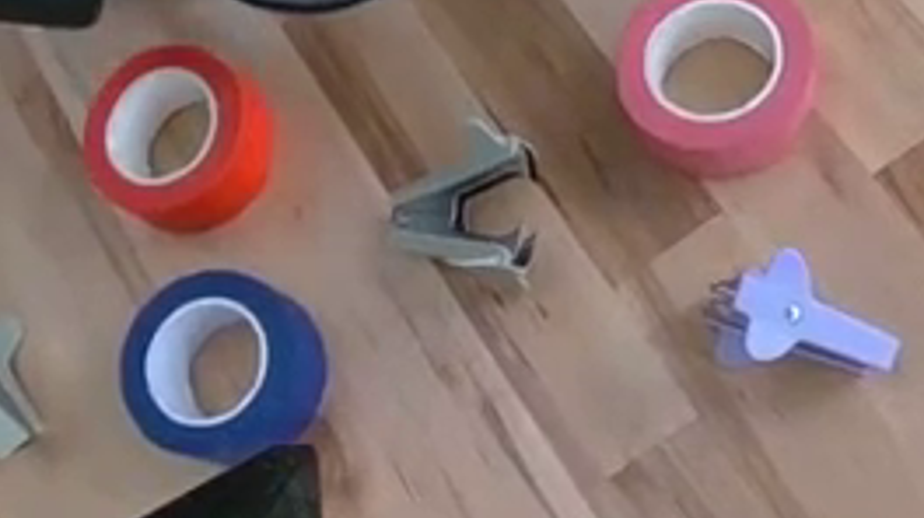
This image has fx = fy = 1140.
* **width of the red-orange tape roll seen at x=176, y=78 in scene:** 0.07 metres.
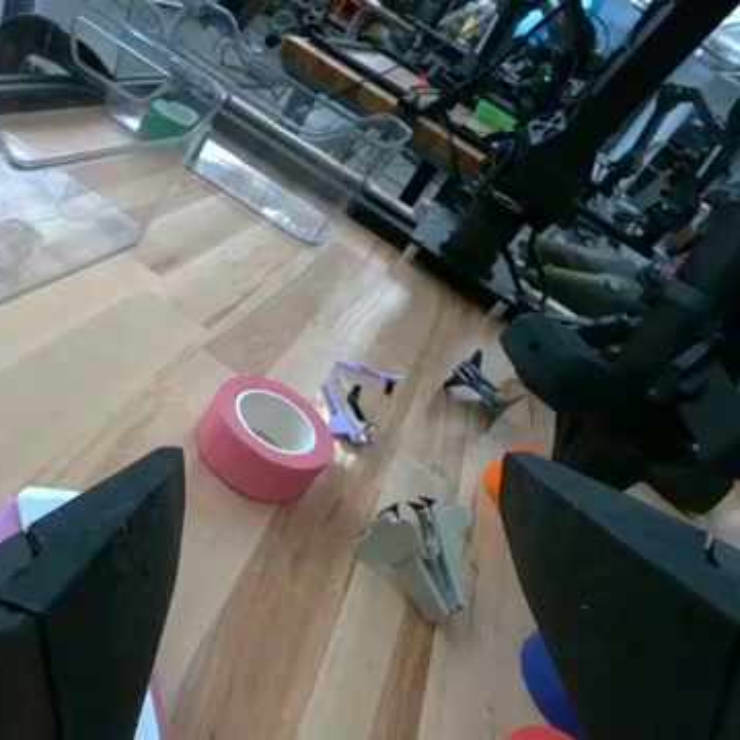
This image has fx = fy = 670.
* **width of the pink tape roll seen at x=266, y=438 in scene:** 0.06 metres.
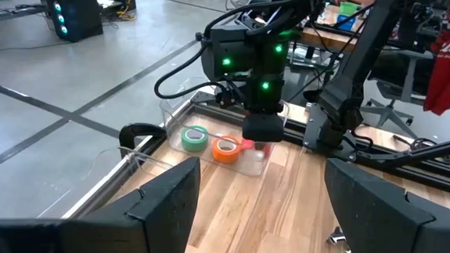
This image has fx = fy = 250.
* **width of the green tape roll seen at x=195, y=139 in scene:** 0.06 metres.
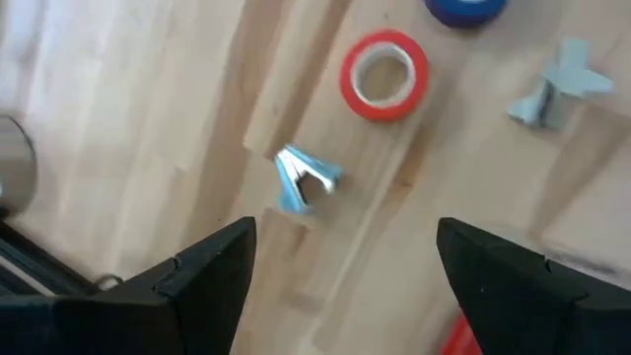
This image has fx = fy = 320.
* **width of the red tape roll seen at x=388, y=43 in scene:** 0.06 metres.
